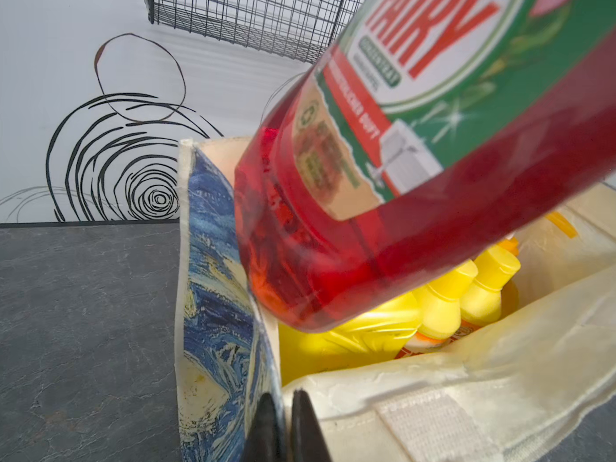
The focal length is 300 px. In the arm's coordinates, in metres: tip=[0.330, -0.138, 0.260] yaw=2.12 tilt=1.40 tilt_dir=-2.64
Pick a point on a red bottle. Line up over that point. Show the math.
Red bottle: at (459, 187)
Going straight down, the gripper lands: below the picture
Offset right in the picture ≈ 0.017 m
Offset up in the picture ≈ 0.007 m
Picture right, in the arm's axes = (cos(yaw), sin(yaw)) = (cos(2.12), sin(2.12)) = (-0.522, 0.853)
Picture up, in the arm's axes = (-sin(yaw), cos(yaw)) = (-0.853, -0.522)
Move = offset right × picture right + offset up × picture up = 0.017 × (-0.522, 0.853) + 0.007 × (-0.853, -0.522) = (-0.015, 0.011) m
Target = tip + move = (0.330, -0.138) + (-0.015, 0.011) = (0.315, -0.127) m
Length of the move = √((-0.015)² + 0.011²) = 0.019 m
Lined up already (within 0.02 m)? 0.019 < 0.02, so yes
